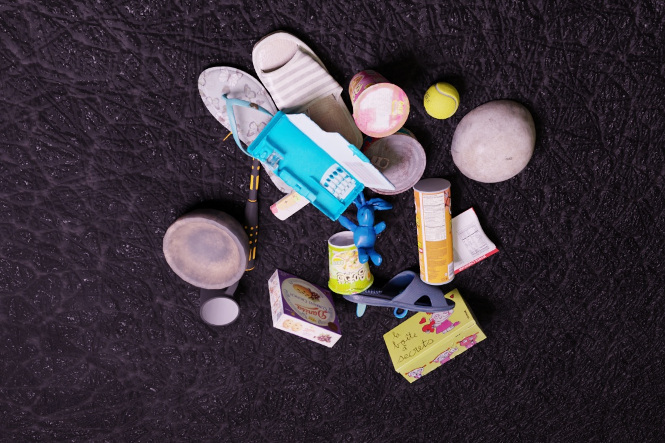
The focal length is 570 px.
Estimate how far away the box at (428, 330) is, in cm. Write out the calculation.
Edges: (391, 361), (472, 313)
True size ≈ 22.4 cm
Size in pixels = sqrt((472 - 391)^2 + (361 - 313)^2) = 94 px
Depth = focal length * true size / size in pixels = 570 * 22.4 / 94 = 135.8 cm
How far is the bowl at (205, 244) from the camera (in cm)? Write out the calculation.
Edges: (162, 249), (249, 249)
True size ≈ 16.6 cm
Size in pixels = 249 - 162 = 87 px
Depth = focal length * true size / size in pixels = 570 * 16.6 / 87 = 108.8 cm
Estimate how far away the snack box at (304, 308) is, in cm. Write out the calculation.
Edges: (275, 270), (332, 347)
True size ≈ 20.1 cm
Size in pixels = sqrt((332 - 275)^2 + (347 - 270)^2) = 96 px
Depth = focal length * true size / size in pixels = 570 * 20.1 / 96 = 119.3 cm
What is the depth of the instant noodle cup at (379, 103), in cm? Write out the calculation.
Edges: (374, 70), (374, 137)
True size ≈ 11.8 cm
Size in pixels = 137 - 70 = 67 px
Depth = focal length * true size / size in pixels = 570 * 11.8 / 67 = 100.4 cm
